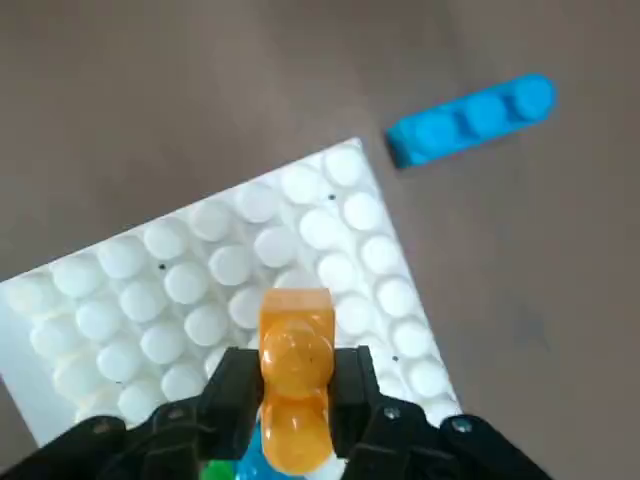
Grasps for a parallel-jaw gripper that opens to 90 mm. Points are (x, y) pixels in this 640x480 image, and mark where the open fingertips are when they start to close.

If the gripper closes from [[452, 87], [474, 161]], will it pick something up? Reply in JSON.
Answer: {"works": true}

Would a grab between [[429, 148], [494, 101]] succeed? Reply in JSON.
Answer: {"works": false, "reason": "too_narrow"}

